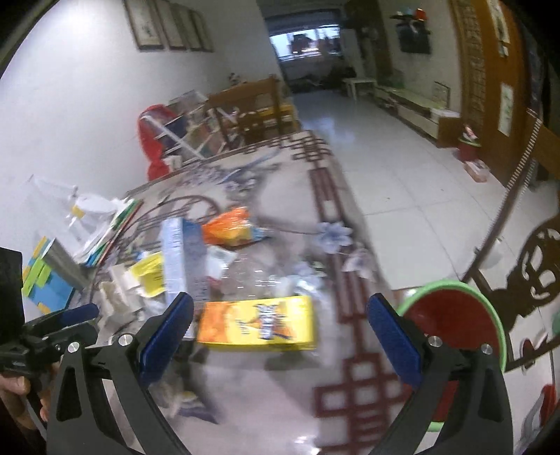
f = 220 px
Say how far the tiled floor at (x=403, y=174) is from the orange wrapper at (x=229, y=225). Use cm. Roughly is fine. 173 cm
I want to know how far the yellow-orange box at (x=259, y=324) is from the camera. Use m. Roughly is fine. 0.22 m
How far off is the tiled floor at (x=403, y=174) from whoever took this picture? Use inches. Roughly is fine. 61 in
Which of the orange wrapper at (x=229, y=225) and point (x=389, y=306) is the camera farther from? the orange wrapper at (x=229, y=225)
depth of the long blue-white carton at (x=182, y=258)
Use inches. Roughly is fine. 9 in
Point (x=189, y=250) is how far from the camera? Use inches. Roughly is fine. 10 in
